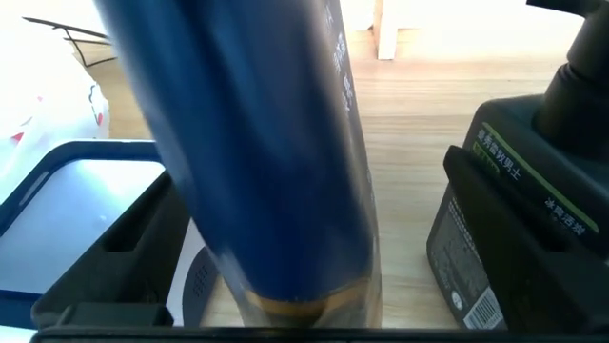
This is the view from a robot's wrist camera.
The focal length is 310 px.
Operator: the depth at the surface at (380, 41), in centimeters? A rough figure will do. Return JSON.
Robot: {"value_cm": 35}
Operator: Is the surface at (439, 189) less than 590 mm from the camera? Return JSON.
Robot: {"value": true}
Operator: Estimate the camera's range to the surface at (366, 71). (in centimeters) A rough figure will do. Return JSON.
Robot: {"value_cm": 37}
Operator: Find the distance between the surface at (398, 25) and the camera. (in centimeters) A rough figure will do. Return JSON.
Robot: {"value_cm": 34}
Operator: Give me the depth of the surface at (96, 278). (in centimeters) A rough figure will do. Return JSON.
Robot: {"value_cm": 7}
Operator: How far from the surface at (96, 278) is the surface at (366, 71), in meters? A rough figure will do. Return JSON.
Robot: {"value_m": 0.35}
